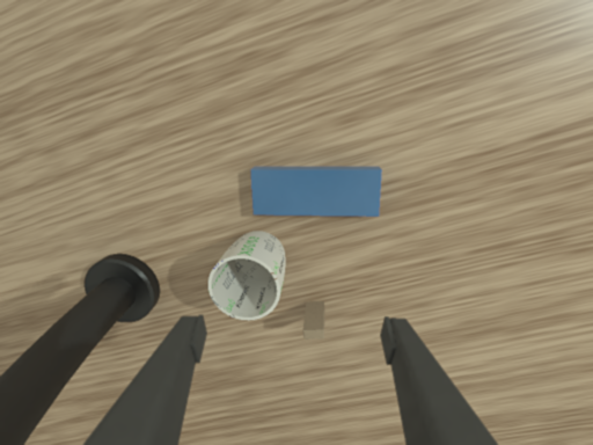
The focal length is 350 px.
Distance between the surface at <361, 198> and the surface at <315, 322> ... 15 cm
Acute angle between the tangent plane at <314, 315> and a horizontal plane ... 90°
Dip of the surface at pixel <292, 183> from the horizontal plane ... 0°
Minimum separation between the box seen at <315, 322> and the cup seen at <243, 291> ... 5 cm
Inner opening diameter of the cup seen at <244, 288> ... 7 cm
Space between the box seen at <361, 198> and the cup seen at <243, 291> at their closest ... 2 cm
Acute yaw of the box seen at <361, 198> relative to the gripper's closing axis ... 2°
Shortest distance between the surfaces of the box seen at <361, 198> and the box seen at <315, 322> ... 12 cm
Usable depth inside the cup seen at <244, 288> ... 7 cm
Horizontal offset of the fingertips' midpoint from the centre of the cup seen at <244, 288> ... 11 cm
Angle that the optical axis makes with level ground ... 70°
